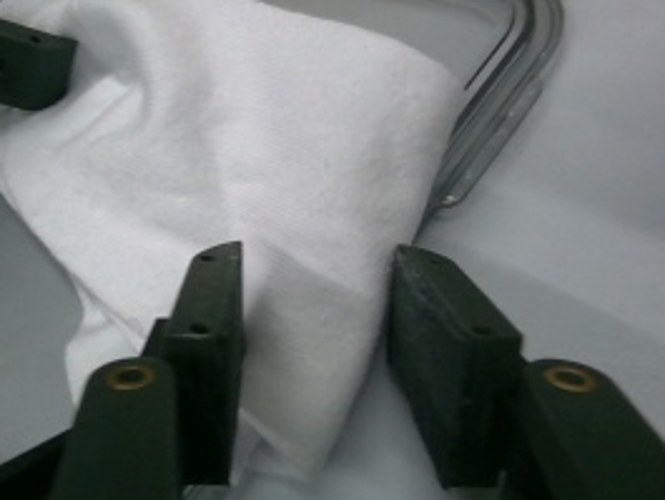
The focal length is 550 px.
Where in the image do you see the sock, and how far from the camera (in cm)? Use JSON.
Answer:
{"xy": [244, 141], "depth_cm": 11.4}

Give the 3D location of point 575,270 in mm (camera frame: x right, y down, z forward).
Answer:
(49, 4, 116)

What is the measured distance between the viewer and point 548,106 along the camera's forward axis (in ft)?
0.449

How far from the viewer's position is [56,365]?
0.438 ft

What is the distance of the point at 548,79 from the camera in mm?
141

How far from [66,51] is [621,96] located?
138mm

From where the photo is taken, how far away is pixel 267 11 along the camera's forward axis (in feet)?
0.404

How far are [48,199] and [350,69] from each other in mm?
89

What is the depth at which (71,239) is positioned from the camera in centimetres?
13.0

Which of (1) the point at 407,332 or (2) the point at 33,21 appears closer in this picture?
(1) the point at 407,332

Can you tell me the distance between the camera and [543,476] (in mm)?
63

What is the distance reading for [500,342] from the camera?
0.070 metres

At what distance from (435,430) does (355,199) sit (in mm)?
41

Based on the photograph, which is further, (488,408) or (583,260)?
(583,260)

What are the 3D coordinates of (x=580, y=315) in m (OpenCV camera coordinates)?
(0.048, 0.013, 0.111)

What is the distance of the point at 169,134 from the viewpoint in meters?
0.121

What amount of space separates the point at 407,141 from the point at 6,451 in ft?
0.379

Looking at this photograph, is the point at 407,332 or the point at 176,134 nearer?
the point at 407,332
